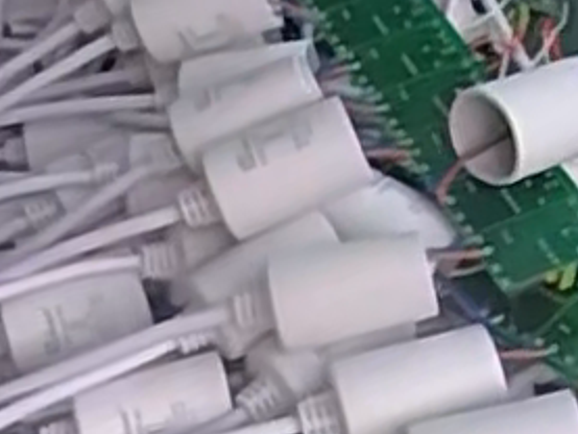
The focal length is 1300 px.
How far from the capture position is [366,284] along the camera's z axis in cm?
34.5

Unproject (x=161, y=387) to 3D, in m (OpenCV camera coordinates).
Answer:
(-0.035, 0.047, 0.364)

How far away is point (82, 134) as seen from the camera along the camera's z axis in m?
0.450

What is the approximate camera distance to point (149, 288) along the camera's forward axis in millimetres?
393

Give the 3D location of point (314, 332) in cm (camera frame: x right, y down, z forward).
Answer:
(0.7, 3.1, 35.0)

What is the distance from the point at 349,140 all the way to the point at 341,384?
0.068 m

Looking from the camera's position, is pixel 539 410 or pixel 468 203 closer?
pixel 539 410

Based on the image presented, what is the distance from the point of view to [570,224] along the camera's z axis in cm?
36.2

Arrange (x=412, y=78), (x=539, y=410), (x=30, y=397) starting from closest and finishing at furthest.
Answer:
(x=539, y=410), (x=30, y=397), (x=412, y=78)

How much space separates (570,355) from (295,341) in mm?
75

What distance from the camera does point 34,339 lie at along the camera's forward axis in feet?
1.281

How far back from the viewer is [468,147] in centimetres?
36.2

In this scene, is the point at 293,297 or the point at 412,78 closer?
the point at 293,297

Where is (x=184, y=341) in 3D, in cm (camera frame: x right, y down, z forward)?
(-2.9, 3.4, 36.1)

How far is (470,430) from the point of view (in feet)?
1.049

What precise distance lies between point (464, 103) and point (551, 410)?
0.090m

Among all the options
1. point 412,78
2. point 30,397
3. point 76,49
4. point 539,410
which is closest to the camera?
point 539,410

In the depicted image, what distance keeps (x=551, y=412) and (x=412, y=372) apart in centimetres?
4.1

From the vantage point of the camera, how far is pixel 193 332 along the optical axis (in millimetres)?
359

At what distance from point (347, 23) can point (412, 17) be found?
21 mm

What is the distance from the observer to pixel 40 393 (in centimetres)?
35.9
